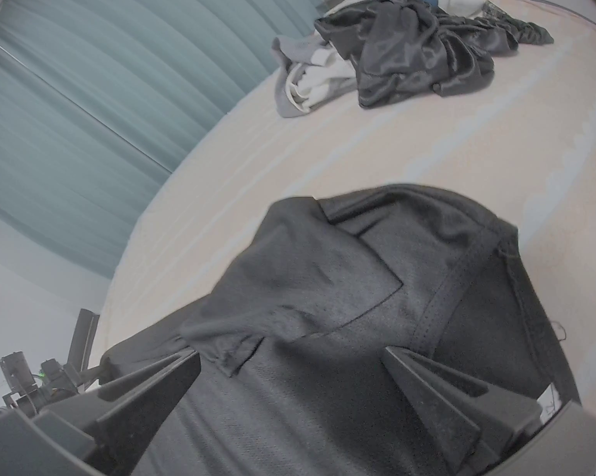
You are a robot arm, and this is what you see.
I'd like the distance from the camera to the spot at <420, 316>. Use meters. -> 0.083
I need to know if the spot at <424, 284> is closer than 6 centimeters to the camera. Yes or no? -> No.
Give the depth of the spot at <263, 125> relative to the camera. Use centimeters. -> 37.8
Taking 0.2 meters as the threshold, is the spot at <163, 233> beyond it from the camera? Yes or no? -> Yes.
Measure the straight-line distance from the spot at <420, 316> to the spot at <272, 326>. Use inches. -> 3.3
